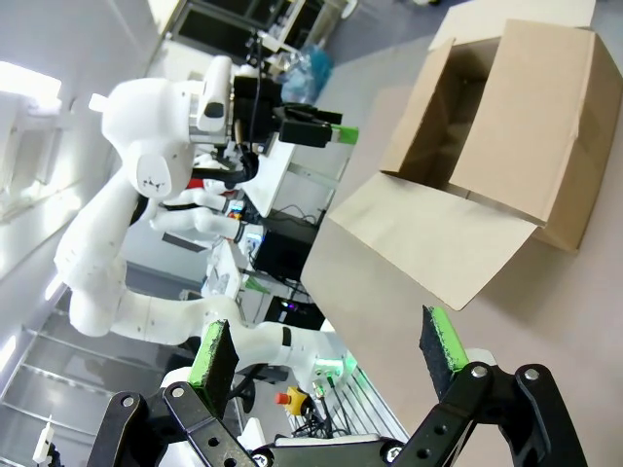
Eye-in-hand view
Depth ordering question: point (80, 179) in front of point (568, 278) relative to the camera?
No

Verify: point (370, 224) has smaller depth from the camera than point (260, 168).
Yes

how far is point (370, 224) from point (102, 383) in real life
Answer in centimeters.
367.7

depth from camera for point (102, 383)
Answer in centimeters.
302.2

Compute the norm of the vector from point (562, 84) to point (568, 278). Answer in centimeters.
22.7

Which is the more faraway one, point (543, 317) or point (562, 84)?
point (543, 317)

